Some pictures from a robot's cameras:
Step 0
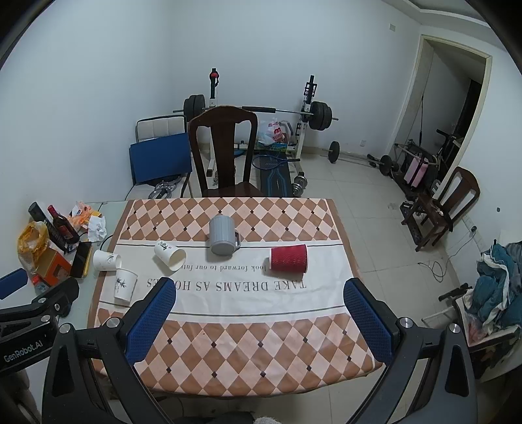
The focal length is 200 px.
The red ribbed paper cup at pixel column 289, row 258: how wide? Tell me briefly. Maybe 10.6 cm.
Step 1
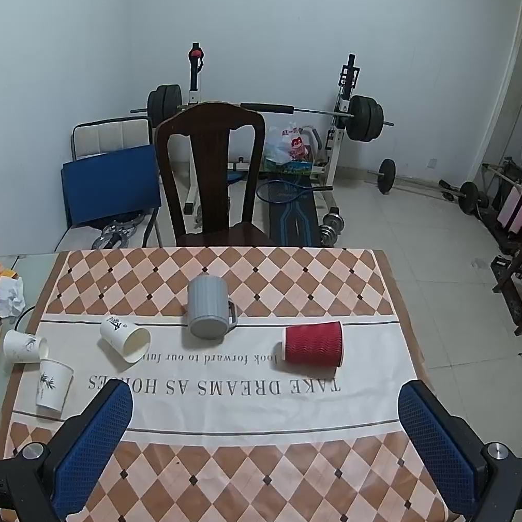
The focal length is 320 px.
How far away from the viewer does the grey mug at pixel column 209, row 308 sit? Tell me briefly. Close to 58.4 cm.
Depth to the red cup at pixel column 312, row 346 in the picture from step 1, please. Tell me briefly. Roughly 56.2 cm.
